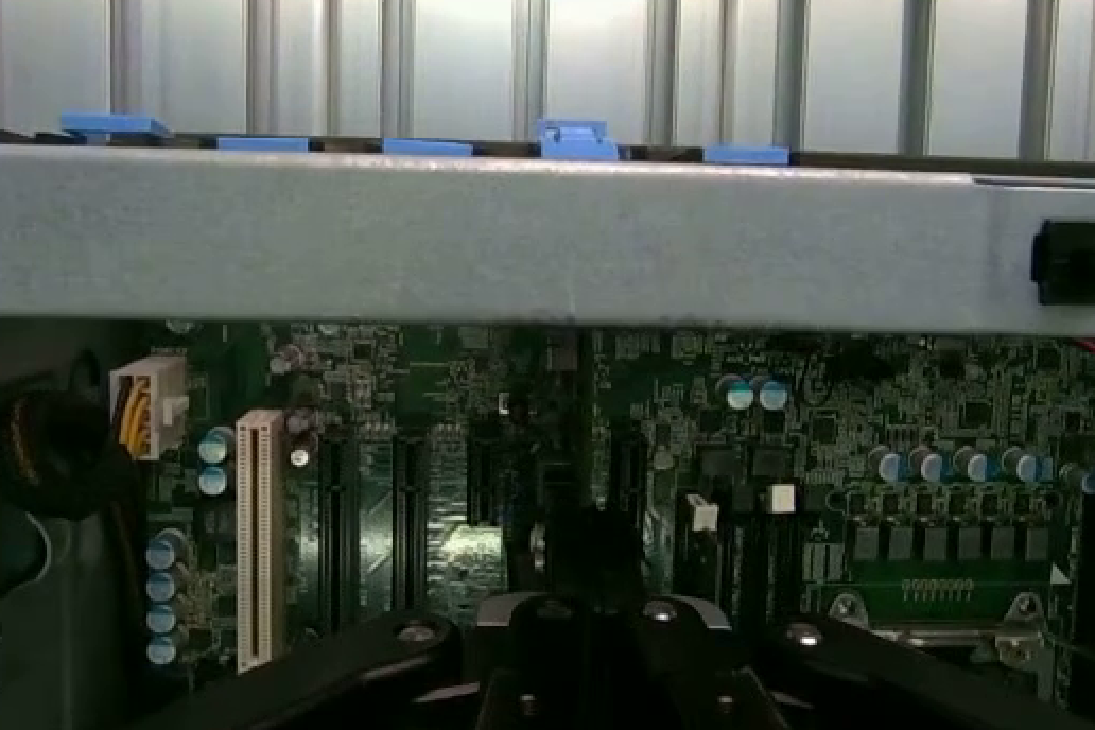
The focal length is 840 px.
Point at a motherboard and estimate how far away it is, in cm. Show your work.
Location: (868, 480)
Edge pixels: (149, 503), (1081, 503)
Size in pixels = 1081 - 149 = 932 px
Real size ≈ 27.2 cm
Distance = focal length * real size / size in pixels = 840 * 27.2 / 932 = 24.5 cm
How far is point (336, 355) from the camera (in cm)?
23.4
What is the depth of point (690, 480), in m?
0.241
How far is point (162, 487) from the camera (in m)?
0.233
